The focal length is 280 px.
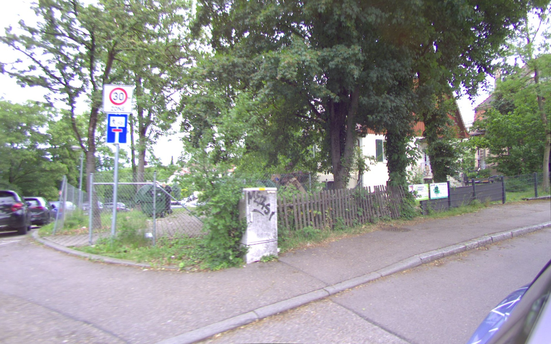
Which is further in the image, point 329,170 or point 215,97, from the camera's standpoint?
point 329,170

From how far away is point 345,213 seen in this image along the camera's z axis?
708cm

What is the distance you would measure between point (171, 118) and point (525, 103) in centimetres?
2431

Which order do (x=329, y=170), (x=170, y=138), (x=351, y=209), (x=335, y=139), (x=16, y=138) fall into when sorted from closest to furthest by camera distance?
(x=170, y=138) < (x=351, y=209) < (x=335, y=139) < (x=329, y=170) < (x=16, y=138)

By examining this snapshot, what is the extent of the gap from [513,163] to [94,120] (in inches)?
1246

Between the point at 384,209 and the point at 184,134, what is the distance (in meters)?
5.64

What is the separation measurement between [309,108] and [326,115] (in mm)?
568

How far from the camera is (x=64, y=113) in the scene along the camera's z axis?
28.5 feet

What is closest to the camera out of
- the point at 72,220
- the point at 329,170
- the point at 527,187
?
the point at 329,170

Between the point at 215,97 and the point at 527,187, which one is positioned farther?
the point at 527,187

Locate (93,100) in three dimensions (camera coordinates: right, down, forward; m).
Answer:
(-14.59, -5.38, 23.26)

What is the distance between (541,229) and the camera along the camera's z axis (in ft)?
22.3

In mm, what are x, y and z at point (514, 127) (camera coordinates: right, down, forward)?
(14498, -2349, 17043)

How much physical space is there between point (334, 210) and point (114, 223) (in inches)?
291

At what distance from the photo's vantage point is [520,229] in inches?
252

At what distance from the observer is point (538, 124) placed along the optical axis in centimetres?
1670

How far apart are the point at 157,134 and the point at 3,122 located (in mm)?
31201

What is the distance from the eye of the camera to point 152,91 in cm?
462

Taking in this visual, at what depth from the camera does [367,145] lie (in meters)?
19.1

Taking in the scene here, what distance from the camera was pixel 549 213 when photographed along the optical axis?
8540mm

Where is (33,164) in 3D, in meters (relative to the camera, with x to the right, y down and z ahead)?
(-32.89, -0.49, 39.36)

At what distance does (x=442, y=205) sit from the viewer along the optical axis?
30.9ft

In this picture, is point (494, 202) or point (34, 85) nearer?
point (34, 85)
